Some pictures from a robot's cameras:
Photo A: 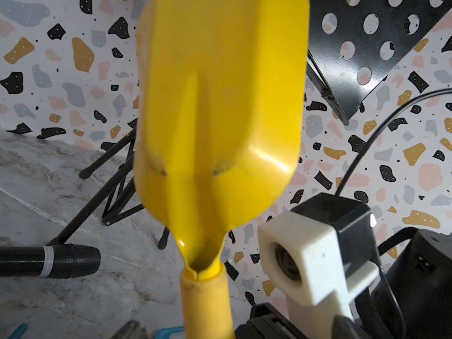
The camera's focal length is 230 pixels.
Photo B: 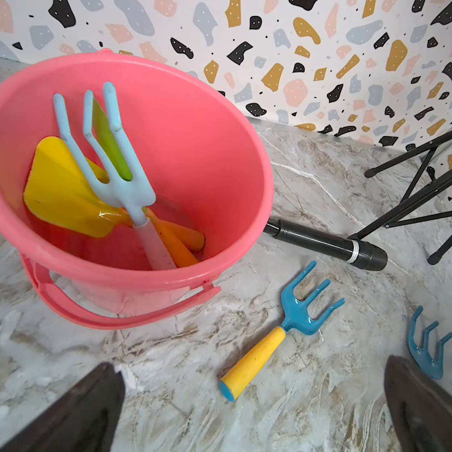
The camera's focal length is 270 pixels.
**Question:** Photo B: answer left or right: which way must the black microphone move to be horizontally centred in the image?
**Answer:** Left

